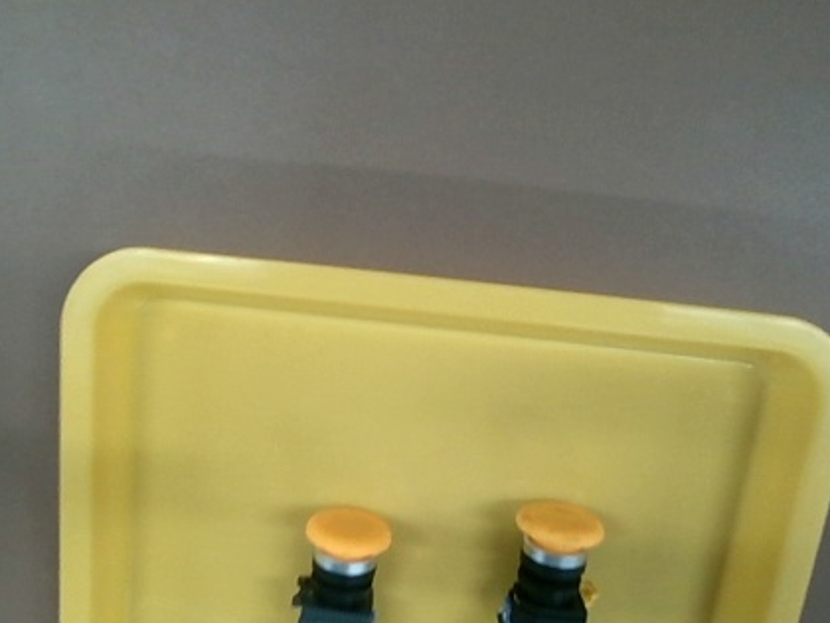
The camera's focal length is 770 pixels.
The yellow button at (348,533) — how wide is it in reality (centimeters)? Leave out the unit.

3.7

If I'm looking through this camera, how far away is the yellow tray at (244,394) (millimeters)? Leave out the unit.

353

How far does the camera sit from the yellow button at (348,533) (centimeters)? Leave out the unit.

34.2

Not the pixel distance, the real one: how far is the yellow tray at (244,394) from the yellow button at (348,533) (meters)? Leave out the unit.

0.079

